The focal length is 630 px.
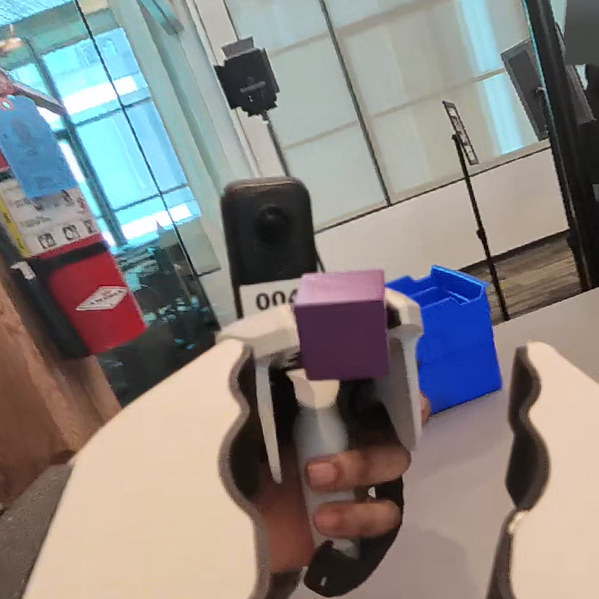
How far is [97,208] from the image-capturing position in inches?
189.96

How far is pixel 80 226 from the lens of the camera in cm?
84.4

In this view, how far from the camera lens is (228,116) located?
496.5cm

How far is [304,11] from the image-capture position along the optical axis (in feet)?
17.021

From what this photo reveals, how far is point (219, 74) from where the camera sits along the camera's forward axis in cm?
360.6

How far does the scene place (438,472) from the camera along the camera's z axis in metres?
0.457
